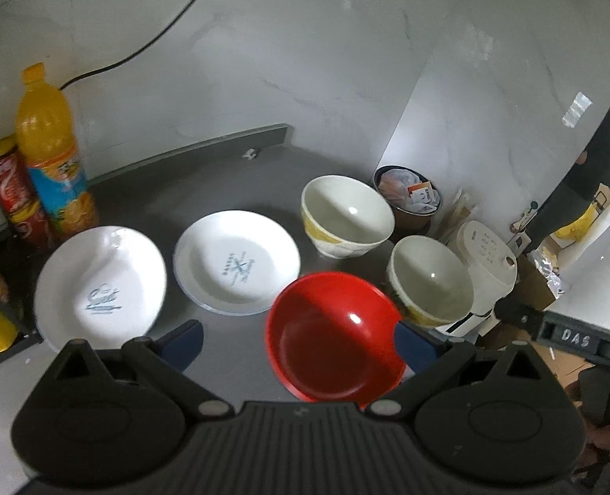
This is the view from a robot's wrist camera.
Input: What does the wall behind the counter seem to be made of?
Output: It seems to be made of pale, marble-look stone or tile panels.
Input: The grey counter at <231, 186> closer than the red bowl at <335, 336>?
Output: No
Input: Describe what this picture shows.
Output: A black two-fingered gripper is held over a grey counter with a red bowl, two white bowls, two white plates and a bottle of orange liquid, with a pale marbled wall behind.
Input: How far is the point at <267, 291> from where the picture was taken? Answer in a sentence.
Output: Its depth is about 0.400 meters.
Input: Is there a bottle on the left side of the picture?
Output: Yes, there is.
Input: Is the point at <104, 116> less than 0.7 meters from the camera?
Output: Yes
